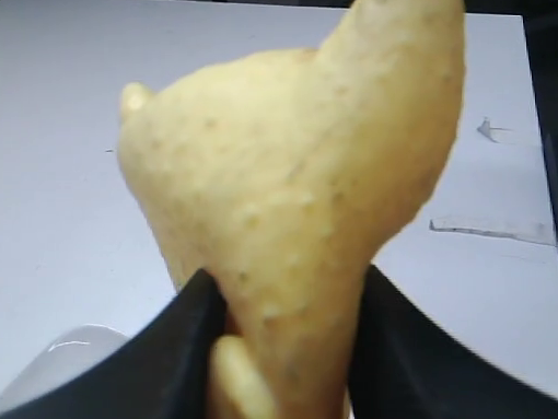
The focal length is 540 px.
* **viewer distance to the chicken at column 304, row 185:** 3.7 in
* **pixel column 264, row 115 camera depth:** 3.9 in
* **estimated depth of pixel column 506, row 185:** 17.6 in
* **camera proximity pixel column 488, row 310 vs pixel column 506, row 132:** Pixel column 488, row 310
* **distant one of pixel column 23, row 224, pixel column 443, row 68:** Pixel column 23, row 224
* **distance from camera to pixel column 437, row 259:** 15.9 in
